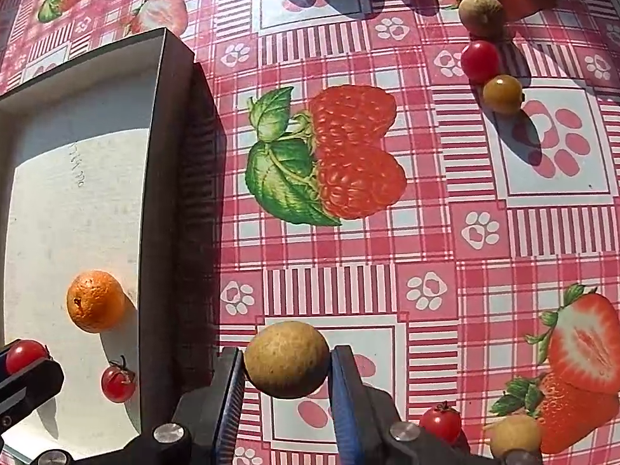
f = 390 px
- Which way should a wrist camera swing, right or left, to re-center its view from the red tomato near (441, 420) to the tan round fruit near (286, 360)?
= left
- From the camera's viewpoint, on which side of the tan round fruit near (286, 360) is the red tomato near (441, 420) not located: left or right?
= left
